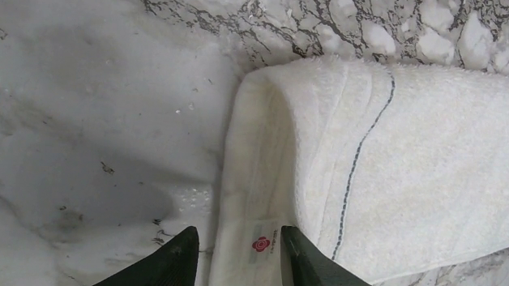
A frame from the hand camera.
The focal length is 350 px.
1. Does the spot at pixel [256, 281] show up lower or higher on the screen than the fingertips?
lower
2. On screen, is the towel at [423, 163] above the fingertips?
yes
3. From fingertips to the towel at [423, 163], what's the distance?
about 12.6 cm
